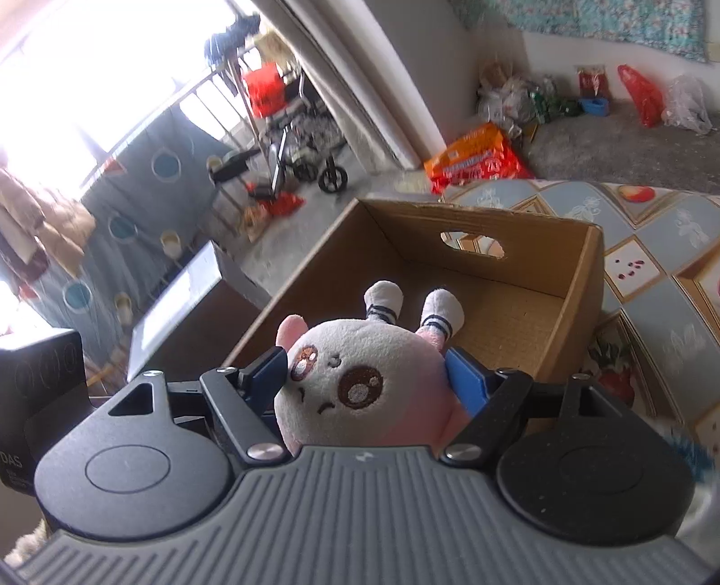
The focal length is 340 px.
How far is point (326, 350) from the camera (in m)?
0.123
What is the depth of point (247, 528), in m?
0.038
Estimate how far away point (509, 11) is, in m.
1.068
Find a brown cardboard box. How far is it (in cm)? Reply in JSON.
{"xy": [531, 305], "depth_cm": 36.3}
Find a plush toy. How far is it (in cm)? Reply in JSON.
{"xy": [368, 382], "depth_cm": 11.5}
